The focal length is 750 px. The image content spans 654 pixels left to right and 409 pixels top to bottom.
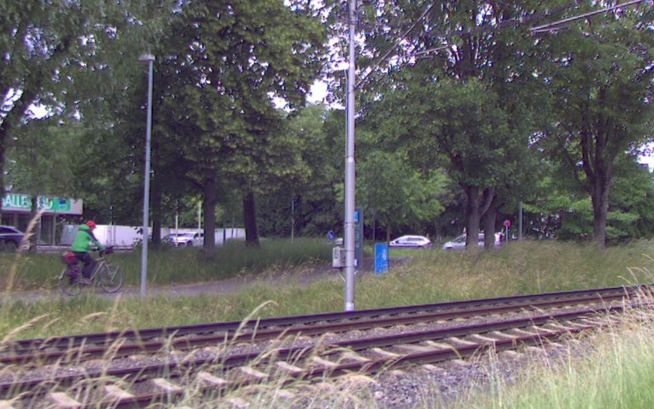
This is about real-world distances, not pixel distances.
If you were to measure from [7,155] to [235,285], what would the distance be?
7425mm

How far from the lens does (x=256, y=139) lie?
25292 mm

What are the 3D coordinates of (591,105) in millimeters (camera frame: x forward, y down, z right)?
(37401, -4601, 12721)

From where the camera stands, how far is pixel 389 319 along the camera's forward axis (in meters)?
14.7

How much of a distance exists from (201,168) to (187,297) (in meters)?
7.00

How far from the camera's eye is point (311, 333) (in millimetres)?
13274

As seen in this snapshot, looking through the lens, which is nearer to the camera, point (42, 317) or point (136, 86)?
point (42, 317)

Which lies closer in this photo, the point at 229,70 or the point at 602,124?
the point at 229,70

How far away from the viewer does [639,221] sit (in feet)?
207

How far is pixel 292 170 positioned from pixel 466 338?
12369 mm

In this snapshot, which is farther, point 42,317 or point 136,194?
point 136,194

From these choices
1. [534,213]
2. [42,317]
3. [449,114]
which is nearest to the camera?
[42,317]

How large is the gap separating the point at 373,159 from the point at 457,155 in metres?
5.49

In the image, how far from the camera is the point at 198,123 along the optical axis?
24.6 meters

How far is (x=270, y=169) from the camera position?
2480 centimetres

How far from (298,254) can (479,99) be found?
9.78 meters

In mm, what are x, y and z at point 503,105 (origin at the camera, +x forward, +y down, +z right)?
(32902, -4075, 7510)

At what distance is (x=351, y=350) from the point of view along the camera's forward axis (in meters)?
11.2

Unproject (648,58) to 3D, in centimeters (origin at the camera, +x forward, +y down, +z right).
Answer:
(3508, -630, 1443)

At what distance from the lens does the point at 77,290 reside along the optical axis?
1925 centimetres

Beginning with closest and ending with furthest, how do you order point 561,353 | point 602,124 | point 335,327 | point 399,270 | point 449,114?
point 561,353
point 335,327
point 399,270
point 449,114
point 602,124

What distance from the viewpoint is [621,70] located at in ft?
110

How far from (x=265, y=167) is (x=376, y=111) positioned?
520cm
